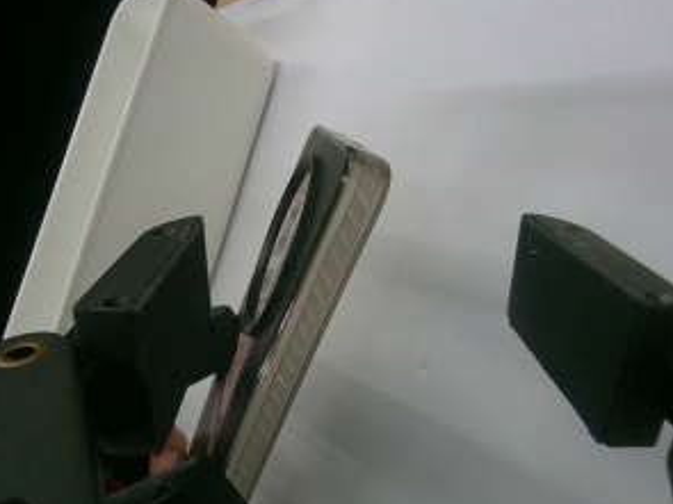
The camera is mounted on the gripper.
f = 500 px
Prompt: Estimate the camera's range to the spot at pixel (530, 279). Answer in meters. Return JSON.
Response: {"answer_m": 0.103}

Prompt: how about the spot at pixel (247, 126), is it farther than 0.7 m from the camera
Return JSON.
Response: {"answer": false}

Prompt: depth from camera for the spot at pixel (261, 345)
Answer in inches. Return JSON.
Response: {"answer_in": 5.0}

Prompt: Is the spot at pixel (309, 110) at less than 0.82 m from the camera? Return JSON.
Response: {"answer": true}

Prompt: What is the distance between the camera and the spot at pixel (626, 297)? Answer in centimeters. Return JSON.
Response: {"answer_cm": 7.4}

